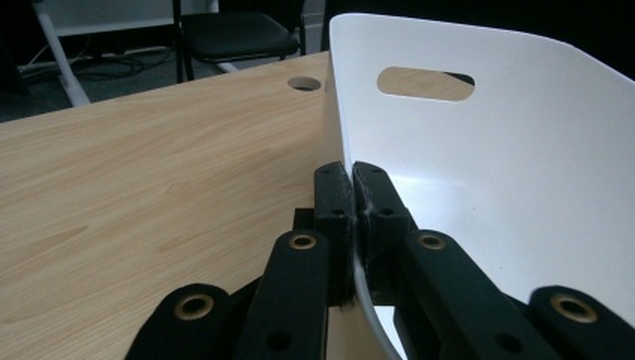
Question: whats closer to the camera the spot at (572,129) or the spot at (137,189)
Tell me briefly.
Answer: The spot at (572,129), by the look of it.

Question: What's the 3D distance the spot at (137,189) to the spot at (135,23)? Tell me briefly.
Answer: 1.699 m

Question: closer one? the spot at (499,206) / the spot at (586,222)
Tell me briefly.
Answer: That would be the spot at (586,222).

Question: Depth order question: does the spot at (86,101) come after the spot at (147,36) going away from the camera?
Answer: Nope.

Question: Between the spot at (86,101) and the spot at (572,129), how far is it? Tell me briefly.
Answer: Straight line: 1.755 m.

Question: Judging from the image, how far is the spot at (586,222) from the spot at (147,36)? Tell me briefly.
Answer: It comes to 2.134 m.

